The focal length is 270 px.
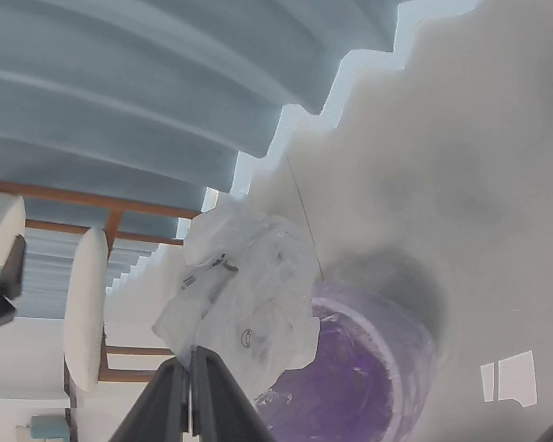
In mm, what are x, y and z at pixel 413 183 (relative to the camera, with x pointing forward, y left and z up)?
(481, -251, 67)

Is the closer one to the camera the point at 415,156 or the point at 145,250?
the point at 415,156

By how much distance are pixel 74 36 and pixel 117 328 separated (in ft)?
5.248

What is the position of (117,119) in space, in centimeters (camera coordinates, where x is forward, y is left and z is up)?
(52.0, 35.3, 24.2)

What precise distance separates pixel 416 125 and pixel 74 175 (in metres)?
0.847

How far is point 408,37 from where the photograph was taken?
1.613 feet

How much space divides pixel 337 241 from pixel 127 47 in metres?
0.567

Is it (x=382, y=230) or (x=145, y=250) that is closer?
(x=382, y=230)

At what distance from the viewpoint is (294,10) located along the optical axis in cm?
44.4

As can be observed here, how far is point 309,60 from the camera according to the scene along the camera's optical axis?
53.2cm

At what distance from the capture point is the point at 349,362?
398 mm

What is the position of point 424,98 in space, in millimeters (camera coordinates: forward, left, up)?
(473, -289, 222)

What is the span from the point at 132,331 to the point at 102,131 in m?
1.153

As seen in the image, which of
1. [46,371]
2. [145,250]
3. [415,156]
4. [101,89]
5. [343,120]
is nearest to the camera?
[101,89]

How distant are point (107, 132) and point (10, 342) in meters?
3.821

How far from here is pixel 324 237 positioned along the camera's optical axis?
0.603 m

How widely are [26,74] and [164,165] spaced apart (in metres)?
0.386

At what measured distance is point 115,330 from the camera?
1.402 metres

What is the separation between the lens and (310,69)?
21.43 inches

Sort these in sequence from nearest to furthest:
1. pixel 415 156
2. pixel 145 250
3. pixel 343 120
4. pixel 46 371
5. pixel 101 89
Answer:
1. pixel 101 89
2. pixel 415 156
3. pixel 343 120
4. pixel 145 250
5. pixel 46 371

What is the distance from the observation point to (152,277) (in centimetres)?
116.8

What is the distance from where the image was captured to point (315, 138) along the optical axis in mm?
657

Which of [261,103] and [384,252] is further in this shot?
[261,103]
